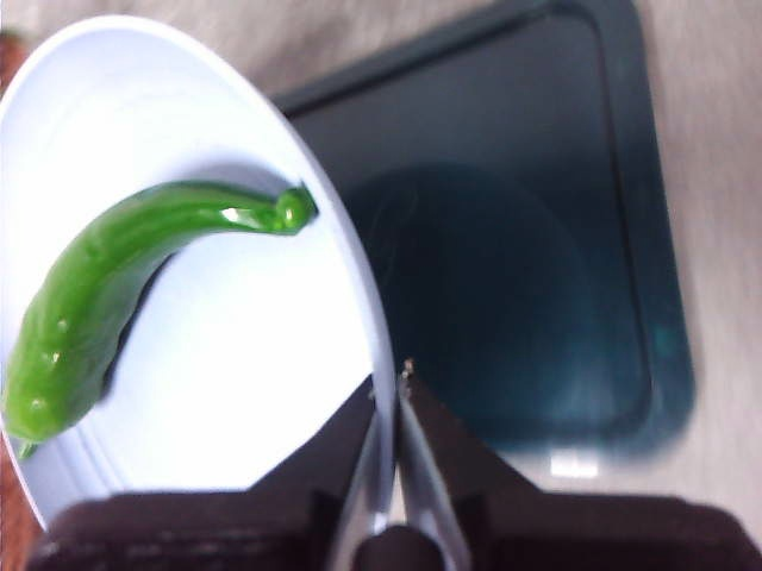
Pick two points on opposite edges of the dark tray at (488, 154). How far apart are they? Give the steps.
Real size ≈ 17.1 cm
Opposite edges: (444, 28), (624, 450)
Size in pixels = √((624 − 444)² + (450 − 28)²) = 459 px
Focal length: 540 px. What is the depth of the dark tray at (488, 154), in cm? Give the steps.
Depth = focal length × real size / size in pixels = 540 × 17.1 / 459 = 20.1 cm
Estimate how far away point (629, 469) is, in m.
0.182
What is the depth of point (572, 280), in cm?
18.9
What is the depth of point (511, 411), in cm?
19.9
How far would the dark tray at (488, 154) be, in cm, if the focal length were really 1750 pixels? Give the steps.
Depth = focal length × real size / size in pixels = 1750 × 17.1 / 459 = 65.2 cm
